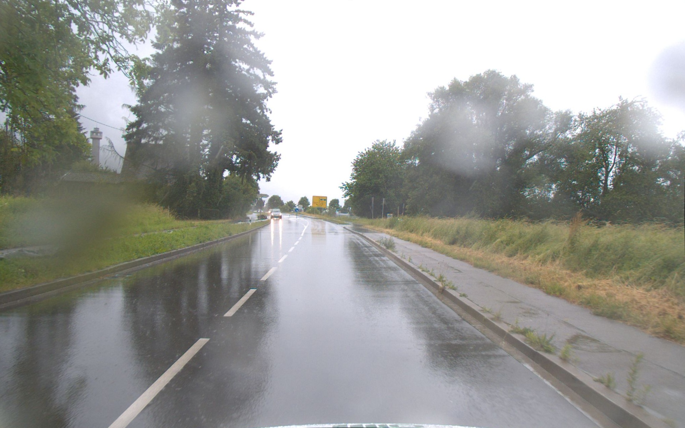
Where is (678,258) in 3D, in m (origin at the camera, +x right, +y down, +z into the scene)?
(5.69, 0.78, 9.92)

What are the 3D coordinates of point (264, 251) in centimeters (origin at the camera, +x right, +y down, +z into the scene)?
(-881, 418, 6098)

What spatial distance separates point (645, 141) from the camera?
6565cm

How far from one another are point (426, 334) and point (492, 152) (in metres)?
65.4

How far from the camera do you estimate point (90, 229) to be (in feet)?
76.4

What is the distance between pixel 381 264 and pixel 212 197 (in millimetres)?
38398

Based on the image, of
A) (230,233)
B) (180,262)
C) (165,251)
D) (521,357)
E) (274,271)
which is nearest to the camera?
(521,357)

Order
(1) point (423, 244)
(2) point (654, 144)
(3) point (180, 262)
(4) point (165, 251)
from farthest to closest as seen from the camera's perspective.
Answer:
(2) point (654, 144) → (1) point (423, 244) → (3) point (180, 262) → (4) point (165, 251)

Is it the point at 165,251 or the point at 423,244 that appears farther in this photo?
the point at 423,244

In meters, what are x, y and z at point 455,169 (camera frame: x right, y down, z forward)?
(12.91, -4.63, 68.95)

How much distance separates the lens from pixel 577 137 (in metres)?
64.2

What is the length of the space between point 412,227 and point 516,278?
2181 centimetres

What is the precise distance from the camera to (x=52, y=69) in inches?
458

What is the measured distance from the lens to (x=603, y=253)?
40.4 feet

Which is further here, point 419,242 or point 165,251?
point 419,242

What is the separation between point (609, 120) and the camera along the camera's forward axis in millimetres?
69636

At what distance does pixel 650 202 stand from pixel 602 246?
196ft

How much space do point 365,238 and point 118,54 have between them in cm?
2195

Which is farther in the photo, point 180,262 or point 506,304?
point 180,262

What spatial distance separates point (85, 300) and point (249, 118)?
46.7 metres

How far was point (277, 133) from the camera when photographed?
5760 centimetres

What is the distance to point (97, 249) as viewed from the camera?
590 inches

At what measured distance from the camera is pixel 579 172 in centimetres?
7405
